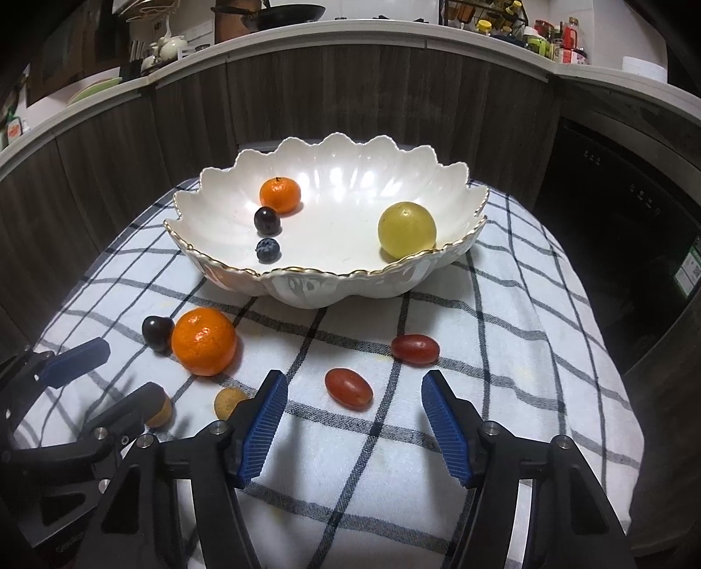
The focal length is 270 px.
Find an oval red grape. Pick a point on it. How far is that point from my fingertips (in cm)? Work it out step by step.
Where the fingertips would meet: pixel (356, 376), depth ≈ 12.9 cm
Oval red grape: pixel (348, 388), depth ≈ 14.0 cm
Ahead = object depth − fingertip depth = 14.0 − 12.9 = 1.1 cm
Right of the fingertips ≈ -0.4 cm
Down from the fingertips ≈ 1.0 cm
Total distance = √(ahead² + right² + down²) = √(1.1² + (-0.4)² + 1.0²) = 1.5 cm
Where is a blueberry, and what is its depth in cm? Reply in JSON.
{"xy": [267, 250], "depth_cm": 21.7}
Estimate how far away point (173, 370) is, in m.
0.154
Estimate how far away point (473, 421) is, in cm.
7.8
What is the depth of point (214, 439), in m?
0.067
